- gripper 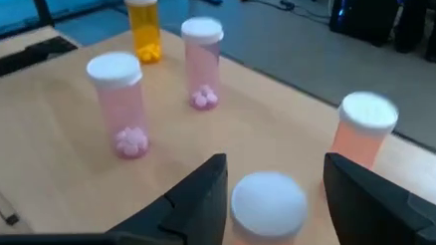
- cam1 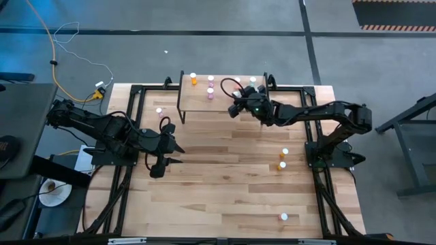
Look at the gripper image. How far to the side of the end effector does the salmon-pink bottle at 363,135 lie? Estimate: 4 centimetres to the right.
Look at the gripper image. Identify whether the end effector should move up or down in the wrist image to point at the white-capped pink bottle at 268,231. Down, in its own frame.
